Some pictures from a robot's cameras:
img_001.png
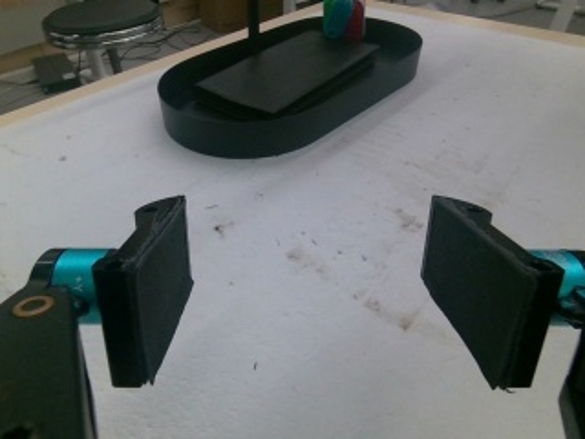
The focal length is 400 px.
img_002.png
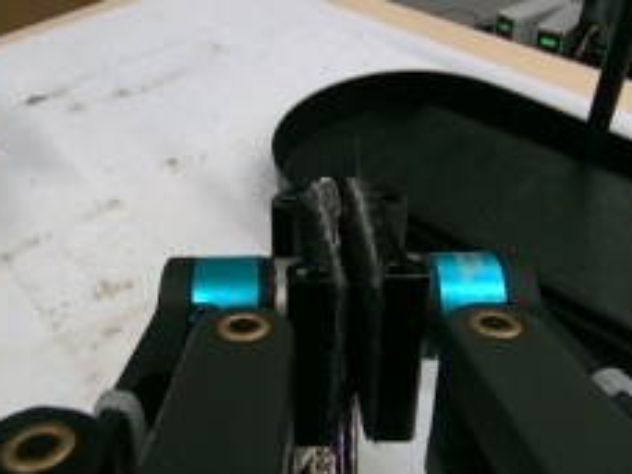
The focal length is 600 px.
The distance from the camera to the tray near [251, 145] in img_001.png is 29 centimetres.
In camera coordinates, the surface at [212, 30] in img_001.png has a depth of 251 centimetres.
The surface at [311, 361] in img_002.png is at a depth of 9 centimetres.
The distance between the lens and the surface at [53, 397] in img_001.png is 5 centimetres.
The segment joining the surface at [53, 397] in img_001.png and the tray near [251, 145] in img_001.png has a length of 25 centimetres.
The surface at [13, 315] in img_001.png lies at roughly 6 centimetres from the camera.
